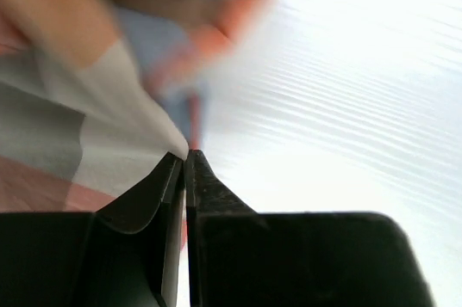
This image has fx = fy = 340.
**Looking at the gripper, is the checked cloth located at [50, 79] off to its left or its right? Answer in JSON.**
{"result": "left"}

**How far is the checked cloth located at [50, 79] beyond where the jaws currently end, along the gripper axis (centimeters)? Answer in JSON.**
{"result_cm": 3}

